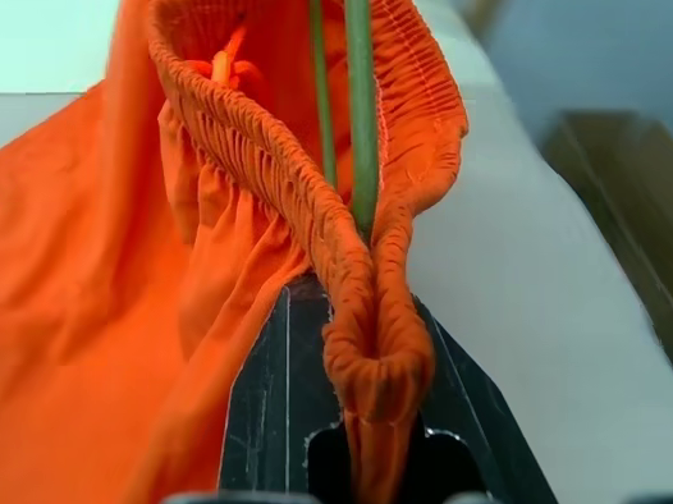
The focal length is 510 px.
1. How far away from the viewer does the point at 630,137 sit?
965 mm
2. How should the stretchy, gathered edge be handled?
Grip it gently and avoid overstretching.
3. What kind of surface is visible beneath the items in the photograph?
The items are above a plain, pale, whitish surface.
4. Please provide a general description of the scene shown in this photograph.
A piece of bright orange fabric with a gathered, elasticated edge is bunched up close to the camera, above a dark gripper. Two slender green rods extend into the opening of the fabric. A pale surface lies beneath, and the background on the right is blurred.
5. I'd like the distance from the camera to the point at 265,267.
105 mm
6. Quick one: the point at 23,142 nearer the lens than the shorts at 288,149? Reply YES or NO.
NO
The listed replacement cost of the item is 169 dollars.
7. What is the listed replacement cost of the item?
169 dollars
